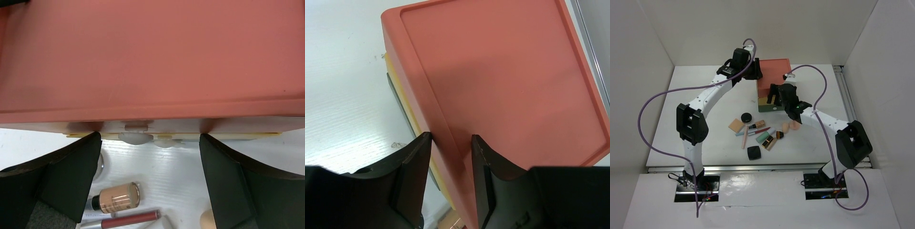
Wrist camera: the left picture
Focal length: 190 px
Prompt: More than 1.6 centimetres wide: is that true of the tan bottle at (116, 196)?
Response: yes

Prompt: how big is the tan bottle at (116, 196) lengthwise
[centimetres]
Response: about 7.9 centimetres

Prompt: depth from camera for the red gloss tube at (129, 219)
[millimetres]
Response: about 280 millimetres

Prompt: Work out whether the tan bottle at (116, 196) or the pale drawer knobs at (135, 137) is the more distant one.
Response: the tan bottle

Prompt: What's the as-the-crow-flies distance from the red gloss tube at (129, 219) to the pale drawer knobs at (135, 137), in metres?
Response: about 0.193 metres

